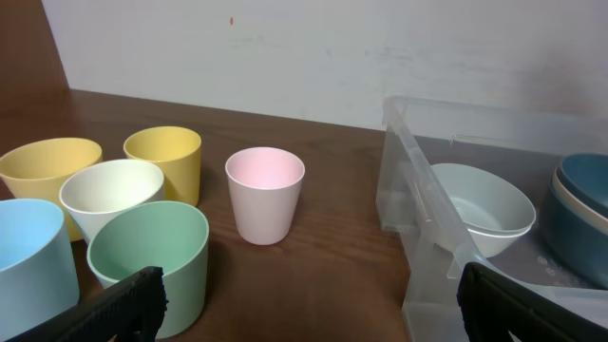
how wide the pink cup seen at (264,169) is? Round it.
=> ~7cm.
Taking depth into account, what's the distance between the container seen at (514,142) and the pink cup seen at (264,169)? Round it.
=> ~30cm.
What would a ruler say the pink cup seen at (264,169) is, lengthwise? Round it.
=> ~10cm.
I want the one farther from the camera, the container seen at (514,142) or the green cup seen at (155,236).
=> The container.
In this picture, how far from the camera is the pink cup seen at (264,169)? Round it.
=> ~34cm.
